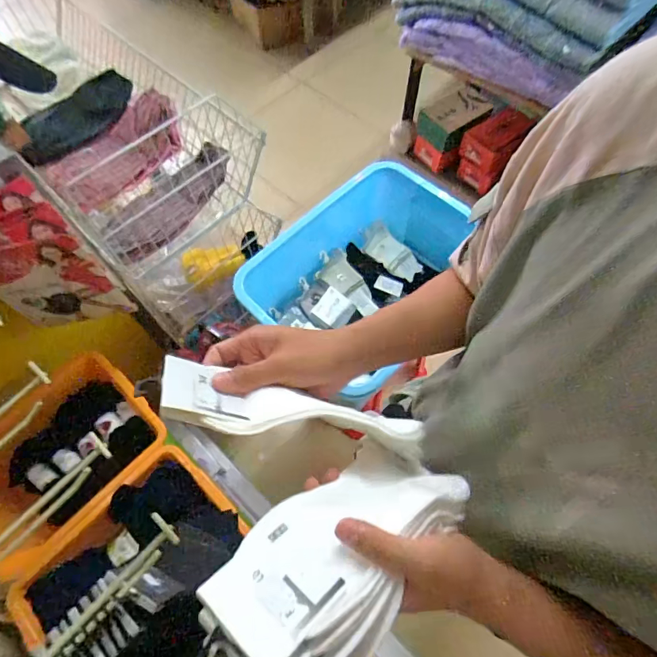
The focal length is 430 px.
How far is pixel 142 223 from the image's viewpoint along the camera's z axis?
934 mm

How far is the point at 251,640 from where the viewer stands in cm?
23.6

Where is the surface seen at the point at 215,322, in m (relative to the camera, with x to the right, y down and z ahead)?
(-0.330, -0.018, 1.259)

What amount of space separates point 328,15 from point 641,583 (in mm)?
2675

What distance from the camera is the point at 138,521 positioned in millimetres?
805

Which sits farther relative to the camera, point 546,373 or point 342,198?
point 342,198

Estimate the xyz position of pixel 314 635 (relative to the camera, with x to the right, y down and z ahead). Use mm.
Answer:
(-8, 172, 242)

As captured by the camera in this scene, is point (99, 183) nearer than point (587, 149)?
No

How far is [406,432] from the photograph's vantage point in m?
0.356

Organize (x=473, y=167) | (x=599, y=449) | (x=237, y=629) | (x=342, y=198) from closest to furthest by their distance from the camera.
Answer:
(x=237, y=629) → (x=599, y=449) → (x=342, y=198) → (x=473, y=167)

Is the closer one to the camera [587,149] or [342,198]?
[587,149]

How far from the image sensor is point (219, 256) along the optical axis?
1.239 metres

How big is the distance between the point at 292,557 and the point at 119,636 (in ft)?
0.865

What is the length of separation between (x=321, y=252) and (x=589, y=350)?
86.1cm

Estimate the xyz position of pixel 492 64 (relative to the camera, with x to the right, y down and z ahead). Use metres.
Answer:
(0.480, -0.773, 1.264)

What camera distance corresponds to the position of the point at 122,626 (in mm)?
415

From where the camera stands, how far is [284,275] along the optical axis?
1.061 meters

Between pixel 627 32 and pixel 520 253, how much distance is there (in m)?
1.300

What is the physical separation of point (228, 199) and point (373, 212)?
0.375 metres

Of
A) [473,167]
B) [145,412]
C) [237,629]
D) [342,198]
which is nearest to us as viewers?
[237,629]

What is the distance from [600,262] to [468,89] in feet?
5.528

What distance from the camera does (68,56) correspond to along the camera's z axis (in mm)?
1173

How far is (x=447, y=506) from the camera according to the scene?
13.29 inches
